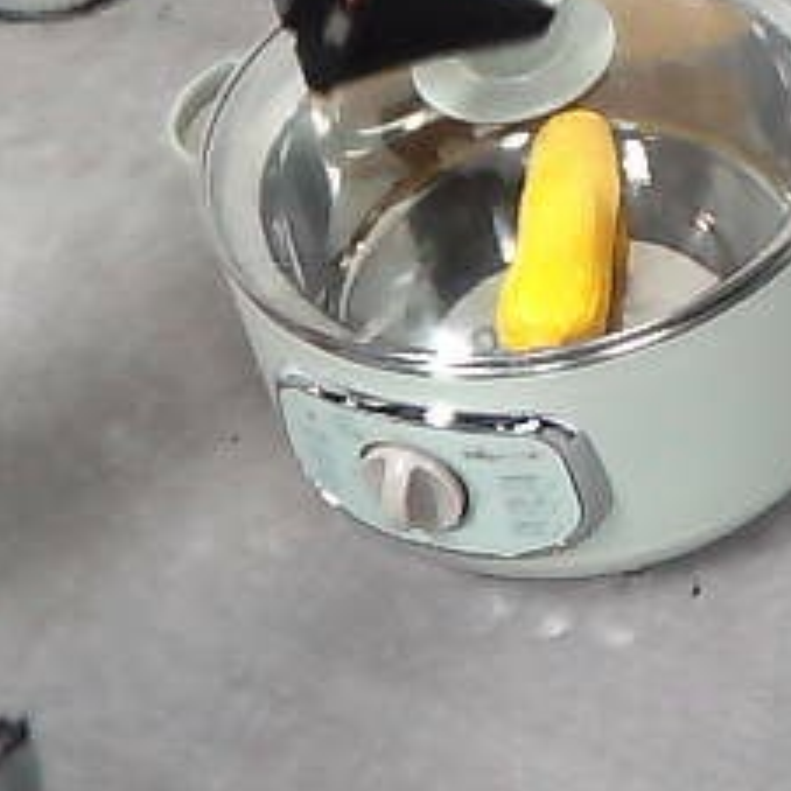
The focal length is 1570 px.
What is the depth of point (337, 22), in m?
0.48
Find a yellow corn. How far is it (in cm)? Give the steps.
Pixel: (568, 222)
Edge pixels: (519, 223), (625, 247)
Apparent size = sqrt((625 - 519)^2 + (247 - 223)^2) = 109 px
Actual size: about 4.4 cm
Distance = focal length * actual size / apparent size = 1570 * 4.4 / 109 = 63.4 cm
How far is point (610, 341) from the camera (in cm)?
48.8
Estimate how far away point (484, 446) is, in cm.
51.2
